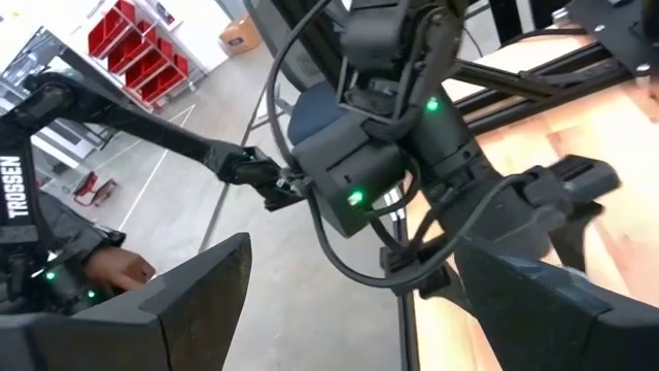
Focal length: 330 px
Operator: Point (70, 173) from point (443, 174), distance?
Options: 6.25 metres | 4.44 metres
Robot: 6.25 metres
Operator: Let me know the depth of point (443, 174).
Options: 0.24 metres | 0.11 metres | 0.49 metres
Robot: 0.24 metres
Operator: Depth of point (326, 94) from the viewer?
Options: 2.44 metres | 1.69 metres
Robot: 1.69 metres
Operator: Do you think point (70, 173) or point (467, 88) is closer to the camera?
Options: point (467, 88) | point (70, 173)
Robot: point (467, 88)
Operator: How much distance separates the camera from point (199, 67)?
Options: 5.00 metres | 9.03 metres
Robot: 5.00 metres
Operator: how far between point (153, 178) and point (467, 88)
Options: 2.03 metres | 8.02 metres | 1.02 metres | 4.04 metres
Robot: 4.04 metres
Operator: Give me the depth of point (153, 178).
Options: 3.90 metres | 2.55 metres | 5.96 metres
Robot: 3.90 metres
